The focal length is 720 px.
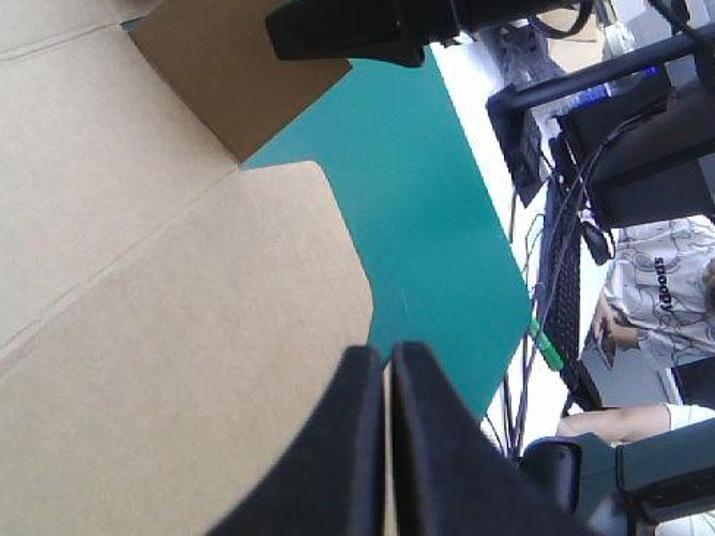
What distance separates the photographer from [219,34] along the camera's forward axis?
379 mm

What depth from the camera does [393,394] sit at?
0.10 m

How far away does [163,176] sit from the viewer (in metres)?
0.39

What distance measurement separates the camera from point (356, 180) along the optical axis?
56.8 centimetres

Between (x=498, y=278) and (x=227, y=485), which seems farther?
(x=498, y=278)

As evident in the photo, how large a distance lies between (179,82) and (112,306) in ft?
0.45

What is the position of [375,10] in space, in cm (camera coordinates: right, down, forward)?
(0.9, -12.1, 33.2)

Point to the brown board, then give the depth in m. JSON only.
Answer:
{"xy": [94, 257], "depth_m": 0.338}

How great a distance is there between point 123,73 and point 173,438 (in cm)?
18.8

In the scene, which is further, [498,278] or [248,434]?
[498,278]

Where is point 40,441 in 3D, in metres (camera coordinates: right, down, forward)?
(-0.123, 0.067, 0.296)

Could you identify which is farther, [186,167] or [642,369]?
[642,369]

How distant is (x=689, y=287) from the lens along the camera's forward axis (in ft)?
6.84

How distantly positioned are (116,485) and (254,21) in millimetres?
230

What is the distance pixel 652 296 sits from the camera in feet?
6.88

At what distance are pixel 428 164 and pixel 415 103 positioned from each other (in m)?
0.07

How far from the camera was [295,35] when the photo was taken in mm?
359

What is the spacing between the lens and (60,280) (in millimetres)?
320
